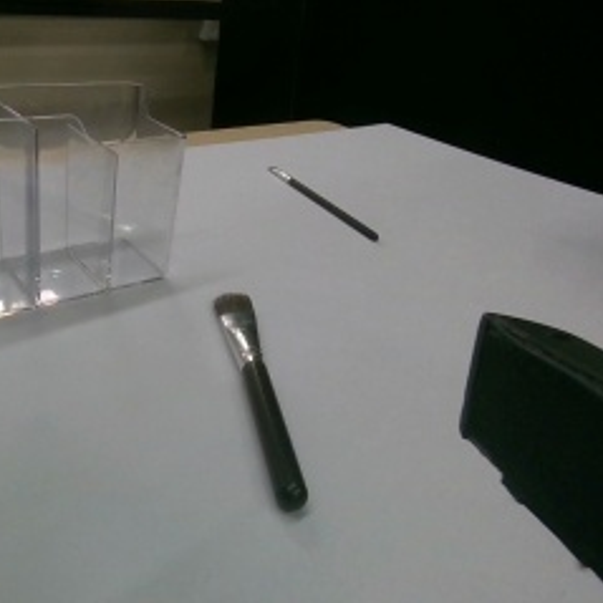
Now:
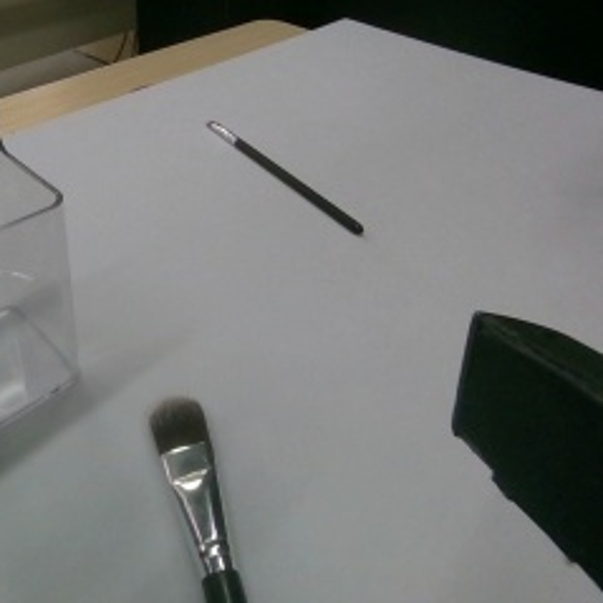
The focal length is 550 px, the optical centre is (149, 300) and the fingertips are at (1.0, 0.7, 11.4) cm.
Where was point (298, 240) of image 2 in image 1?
[329, 238]
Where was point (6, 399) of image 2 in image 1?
[117, 279]
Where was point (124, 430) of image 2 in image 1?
[196, 305]
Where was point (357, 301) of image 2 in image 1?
[368, 273]
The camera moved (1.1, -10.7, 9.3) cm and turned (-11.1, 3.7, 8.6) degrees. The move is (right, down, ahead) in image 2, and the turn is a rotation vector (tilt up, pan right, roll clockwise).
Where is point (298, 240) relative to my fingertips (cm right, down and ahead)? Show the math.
Same point in image 1: (329, 238)
Lens distortion: small
With the camera's turn undone = (329, 238) rotated by (11.1, -3.7, -8.6) degrees = (278, 104)
Shift in y = 104 - 240 = -136 px
Pixels from centre = 104 - 300 = -196 px
Depth = (focal length × move down - pixels from centre × move ahead) / shift = (550 × (-10.7) - (-196) × 9.3) / (-136) = (-5885 - (-1822.8)) / (-136) = -4062.2 / (-136) = 29.9 cm
Right of the camera = (x - centre x) × depth / focal length = (298 - 149) × 29.9 / 550 = 8.1 cm
Down from the camera = (y - centre y) × depth / focal length = (240 - 300) × 29.9 / 550 = -3.3 cm
Offset = (right, down, depth) - fingertips = (8.1, -3.3, 29.9) - (1.0, 0.7, 11.4) = (7.1, -4.0, 18.5) cm
Would closing now pinch that exact spot? no
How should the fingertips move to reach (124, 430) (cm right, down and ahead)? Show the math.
Same point in image 1: (196, 305)
Lens distortion: small
With the camera's turn undone = (196, 305) rotated by (11.1, -3.7, -8.6) degrees = (153, 193)
Shift in y = 193 - 430 = -237 px
Pixels from centre = 193 - 300 = -107 px
Depth = (focal length × move down - pixels from centre × move ahead) / shift = (550 × (-10.7) - (-107) × 9.3) / (-237) = (-5885 - (-995.1)) / (-237) = -4889.9 / (-237) = 20.6 cm
Right of the camera = (x - centre x) × depth / focal length = (124 - 149) × 20.6 / 550 = -0.9 cm
Down from the camera = (y - centre y) × depth / focal length = (430 - 300) × 20.6 / 550 = 4.9 cm
Offset = (right, down, depth) - fingertips = (-0.9, 4.9, 20.6) - (1.0, 0.7, 11.4) = (-1.9, 4.2, 9.2) cm
Would closing now pinch that exact spot? no
